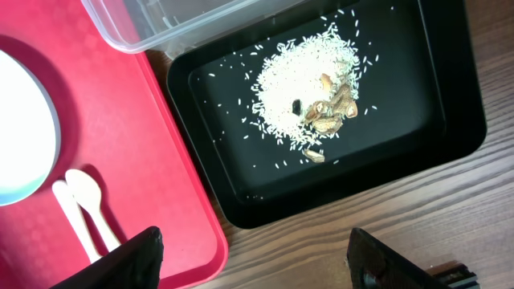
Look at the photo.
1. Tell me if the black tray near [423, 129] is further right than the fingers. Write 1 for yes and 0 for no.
1
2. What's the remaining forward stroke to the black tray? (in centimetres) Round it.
19
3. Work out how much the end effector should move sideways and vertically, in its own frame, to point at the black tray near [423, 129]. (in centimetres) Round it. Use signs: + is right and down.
18, 3
